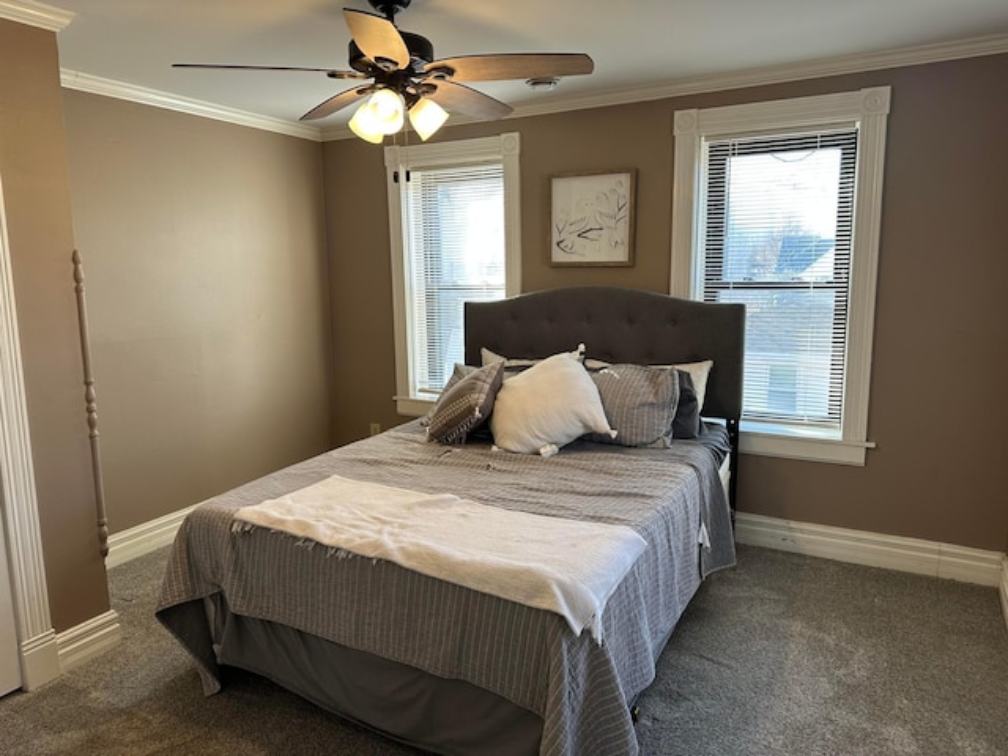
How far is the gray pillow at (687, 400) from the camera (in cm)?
318.4
